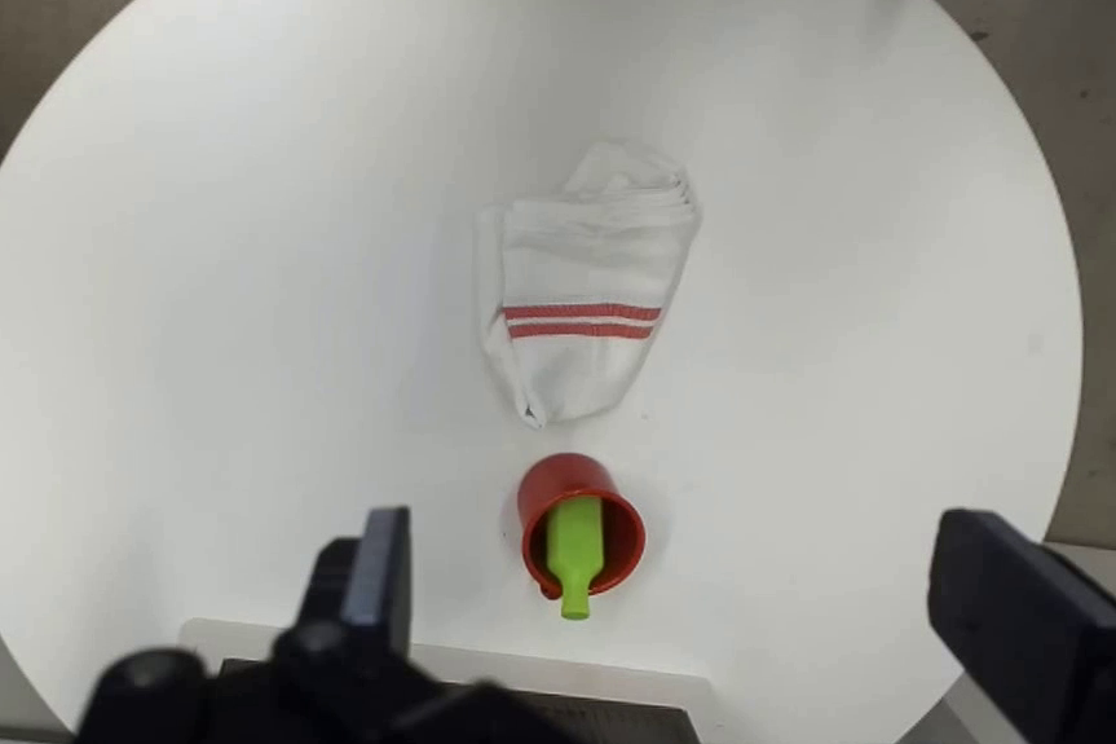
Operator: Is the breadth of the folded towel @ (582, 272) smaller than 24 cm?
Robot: yep
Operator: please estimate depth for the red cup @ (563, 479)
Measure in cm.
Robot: 72 cm
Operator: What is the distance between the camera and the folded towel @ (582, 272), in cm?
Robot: 68 cm
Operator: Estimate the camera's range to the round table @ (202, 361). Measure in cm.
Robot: 72 cm
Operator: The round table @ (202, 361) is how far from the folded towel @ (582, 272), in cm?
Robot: 29 cm
